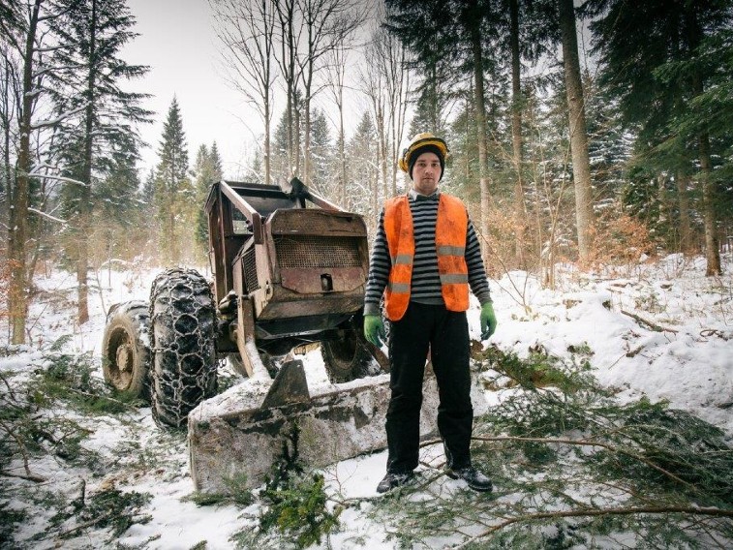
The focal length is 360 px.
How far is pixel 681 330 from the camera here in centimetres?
388

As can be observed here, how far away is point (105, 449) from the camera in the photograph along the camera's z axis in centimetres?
302

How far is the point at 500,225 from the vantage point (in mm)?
9791

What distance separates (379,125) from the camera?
17692 millimetres

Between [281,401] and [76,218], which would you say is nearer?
[281,401]

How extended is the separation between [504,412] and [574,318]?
2569mm

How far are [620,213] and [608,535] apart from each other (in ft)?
48.6

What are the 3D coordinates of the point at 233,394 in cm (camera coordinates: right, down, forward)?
(-86, 78, 238)

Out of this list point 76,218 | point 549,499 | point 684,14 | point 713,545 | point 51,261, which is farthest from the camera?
point 51,261

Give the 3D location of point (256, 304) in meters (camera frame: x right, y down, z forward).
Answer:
(-0.92, 0.25, 3.05)

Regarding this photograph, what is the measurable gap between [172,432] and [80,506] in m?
1.09

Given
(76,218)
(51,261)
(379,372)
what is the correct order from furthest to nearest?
(51,261)
(76,218)
(379,372)

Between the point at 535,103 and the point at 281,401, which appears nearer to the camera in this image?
the point at 281,401

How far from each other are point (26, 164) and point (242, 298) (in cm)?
1130

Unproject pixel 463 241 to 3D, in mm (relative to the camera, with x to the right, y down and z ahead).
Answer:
(593, -203, 2155)

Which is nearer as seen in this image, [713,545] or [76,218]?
[713,545]

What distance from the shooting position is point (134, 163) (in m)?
17.5

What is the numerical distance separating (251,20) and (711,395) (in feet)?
52.1

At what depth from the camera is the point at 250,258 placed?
3.42m

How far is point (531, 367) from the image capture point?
343cm

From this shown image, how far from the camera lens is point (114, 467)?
2750 mm

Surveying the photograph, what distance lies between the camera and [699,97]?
660cm

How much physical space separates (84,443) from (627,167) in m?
14.7
